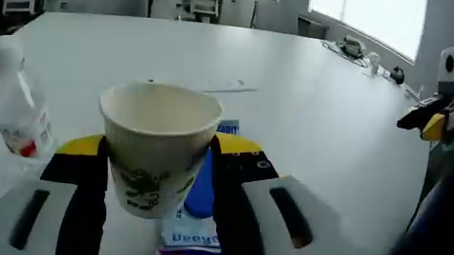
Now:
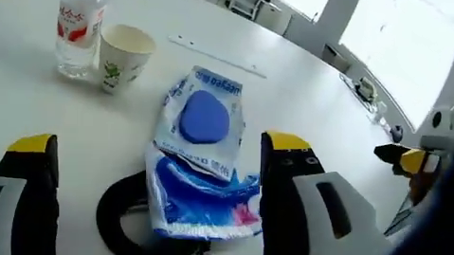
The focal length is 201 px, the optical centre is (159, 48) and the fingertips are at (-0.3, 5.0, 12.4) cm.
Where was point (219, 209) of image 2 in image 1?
out of view
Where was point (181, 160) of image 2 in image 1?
[199, 252]
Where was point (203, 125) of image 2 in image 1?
[209, 194]
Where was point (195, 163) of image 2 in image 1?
[215, 246]
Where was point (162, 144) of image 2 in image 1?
[172, 240]
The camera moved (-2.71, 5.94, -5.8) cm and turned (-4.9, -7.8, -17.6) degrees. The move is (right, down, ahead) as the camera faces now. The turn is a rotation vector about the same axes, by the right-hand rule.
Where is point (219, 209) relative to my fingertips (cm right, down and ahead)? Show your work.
Same point in image 1: out of view, so can't triangulate
Estimated depth ~ 13.5 cm
Right of the camera ~ 5.5 cm
Down from the camera ~ 14.9 cm
From the fingertips = (right, down, depth) - fingertips = (5.5, 14.9, 13.5) - (-0.3, 5.0, 12.4) = (5.8, 9.9, 1.1) cm
Between the fingers? no
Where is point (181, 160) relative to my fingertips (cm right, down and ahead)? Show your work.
Same point in image 1: (199, 252)
Lens distortion: too large to triangulate
Estimated depth ~ 18.6 cm
Right of the camera ~ 2.3 cm
Down from the camera ~ 11.8 cm
From the fingertips = (right, down, depth) - fingertips = (2.3, 11.8, 18.6) - (-0.3, 5.0, 12.4) = (2.6, 6.8, 6.2) cm
Between the fingers? no
